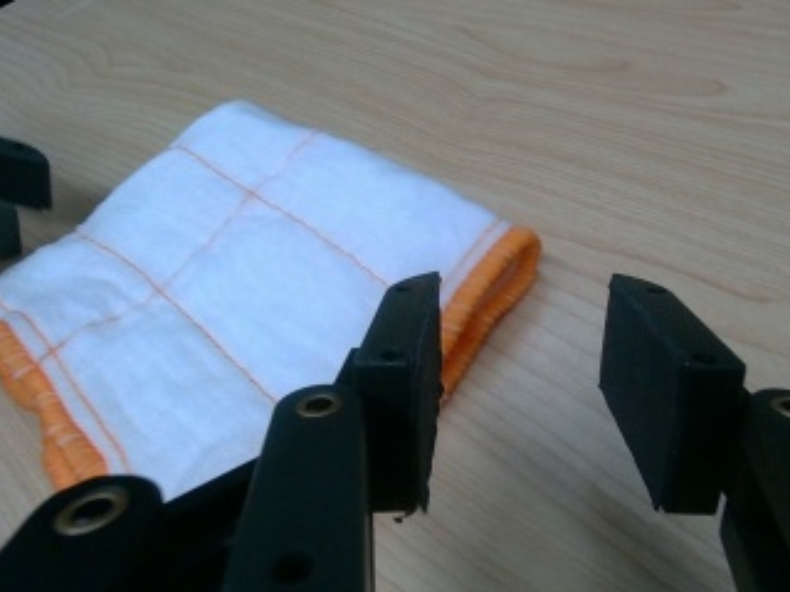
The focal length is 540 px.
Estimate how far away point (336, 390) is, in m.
0.072
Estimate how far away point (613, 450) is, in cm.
13.6
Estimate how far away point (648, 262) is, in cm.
16.9
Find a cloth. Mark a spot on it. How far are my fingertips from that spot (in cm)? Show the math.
Where the fingertips would meet: at (513, 326), depth ≈ 11.2 cm
Cloth: at (193, 309), depth ≈ 16.3 cm
Forward = object depth - fingertip depth = 16.3 - 11.2 = 5.1 cm
Right of the fingertips ≈ -9.3 cm
Down from the fingertips ≈ -0.2 cm
Distance = sqrt(forward^2 + right^2 + down^2) = sqrt(5.1^2 + (-9.3)^2 + (-0.2)^2) = 10.6 cm
